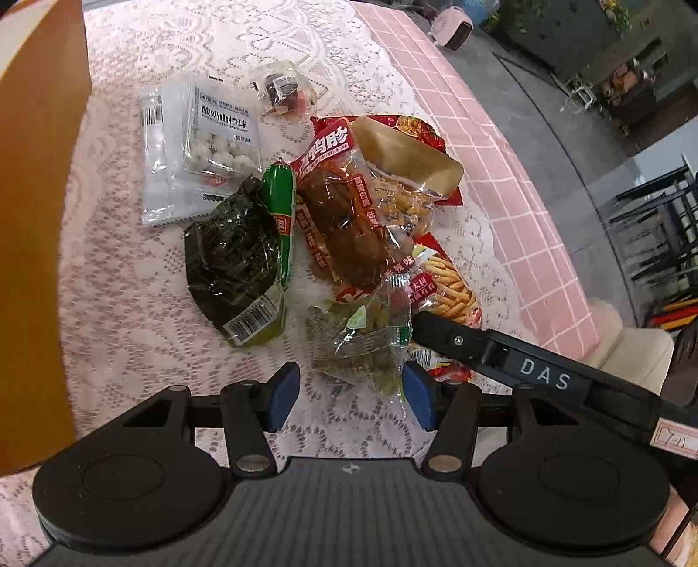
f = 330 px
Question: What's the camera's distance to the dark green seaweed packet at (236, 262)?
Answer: 166 mm.

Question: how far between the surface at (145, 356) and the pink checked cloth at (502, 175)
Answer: 392 mm.

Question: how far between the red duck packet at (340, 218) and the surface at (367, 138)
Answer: 65 mm.

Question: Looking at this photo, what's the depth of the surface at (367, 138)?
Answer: 207 mm.

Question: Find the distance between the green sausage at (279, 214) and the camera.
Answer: 186 mm.

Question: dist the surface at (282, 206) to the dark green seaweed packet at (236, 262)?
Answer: 46 mm.

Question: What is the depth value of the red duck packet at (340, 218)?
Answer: 196 mm.

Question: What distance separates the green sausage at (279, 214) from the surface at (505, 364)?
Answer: 145 mm.

